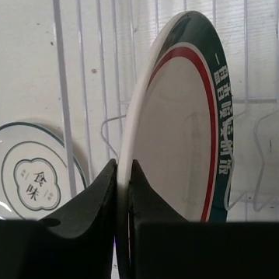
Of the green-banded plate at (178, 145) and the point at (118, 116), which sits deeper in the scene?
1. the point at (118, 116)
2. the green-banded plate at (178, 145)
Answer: 1.
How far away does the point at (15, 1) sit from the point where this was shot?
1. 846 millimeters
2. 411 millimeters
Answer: 2.
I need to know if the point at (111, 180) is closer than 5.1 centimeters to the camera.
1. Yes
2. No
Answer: 2.
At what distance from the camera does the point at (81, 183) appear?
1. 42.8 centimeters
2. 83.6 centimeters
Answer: 1.
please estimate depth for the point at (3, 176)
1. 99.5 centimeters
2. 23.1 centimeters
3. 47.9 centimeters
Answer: 3.
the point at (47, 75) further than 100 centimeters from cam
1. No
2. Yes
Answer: 1.
